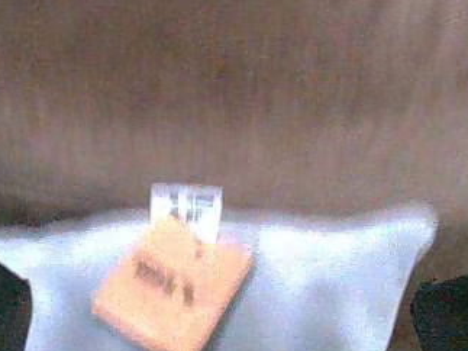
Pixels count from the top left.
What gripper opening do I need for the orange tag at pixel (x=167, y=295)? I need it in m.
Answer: About 0.041 m
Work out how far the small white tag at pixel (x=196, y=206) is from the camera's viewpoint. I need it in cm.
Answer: About 23.0 cm
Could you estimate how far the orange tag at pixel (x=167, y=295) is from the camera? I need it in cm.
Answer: About 20.8 cm
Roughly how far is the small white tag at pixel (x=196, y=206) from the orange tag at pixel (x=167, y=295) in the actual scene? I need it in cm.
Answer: About 4.1 cm
